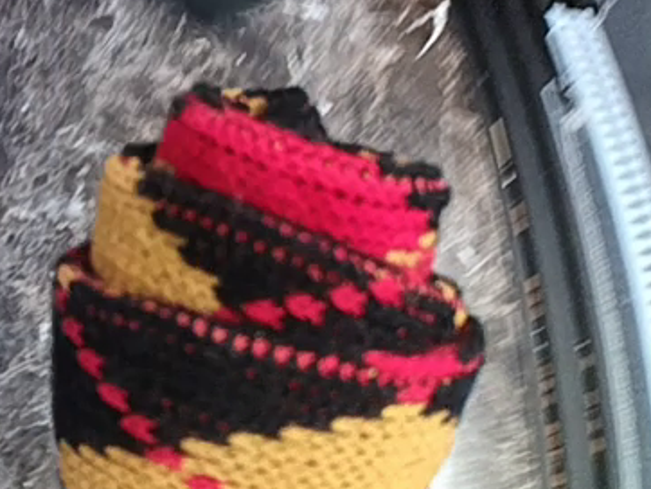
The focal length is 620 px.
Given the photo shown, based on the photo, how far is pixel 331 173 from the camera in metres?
0.058

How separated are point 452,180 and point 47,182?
0.236 m

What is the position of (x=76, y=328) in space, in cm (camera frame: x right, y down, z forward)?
(-2.6, 0.9, 6.0)

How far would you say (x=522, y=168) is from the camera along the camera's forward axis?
379 mm

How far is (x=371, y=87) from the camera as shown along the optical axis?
1.252 ft

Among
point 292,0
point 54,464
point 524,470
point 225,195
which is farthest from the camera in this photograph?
point 292,0

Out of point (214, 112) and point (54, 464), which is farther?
point (54, 464)

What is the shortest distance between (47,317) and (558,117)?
0.343 m

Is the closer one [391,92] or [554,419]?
[554,419]

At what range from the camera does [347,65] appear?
0.384 m

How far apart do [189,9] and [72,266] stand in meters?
0.033

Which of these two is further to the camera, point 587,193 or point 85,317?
point 587,193

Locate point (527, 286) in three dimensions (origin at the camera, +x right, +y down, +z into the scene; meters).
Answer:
(0.119, 0.026, 0.351)

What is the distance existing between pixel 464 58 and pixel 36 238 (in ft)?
0.974

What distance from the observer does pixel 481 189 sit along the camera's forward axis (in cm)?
36.8

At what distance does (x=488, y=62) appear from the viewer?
40.6 centimetres

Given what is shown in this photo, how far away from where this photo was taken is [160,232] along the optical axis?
0.058m

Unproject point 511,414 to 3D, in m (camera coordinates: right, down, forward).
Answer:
(0.103, 0.093, 0.322)

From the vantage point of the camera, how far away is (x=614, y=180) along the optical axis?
388 millimetres

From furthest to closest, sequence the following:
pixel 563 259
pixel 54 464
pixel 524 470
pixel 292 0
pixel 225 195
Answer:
1. pixel 292 0
2. pixel 563 259
3. pixel 524 470
4. pixel 54 464
5. pixel 225 195

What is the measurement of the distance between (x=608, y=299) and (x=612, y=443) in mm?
87

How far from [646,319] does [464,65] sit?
205mm

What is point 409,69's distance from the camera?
0.392 metres
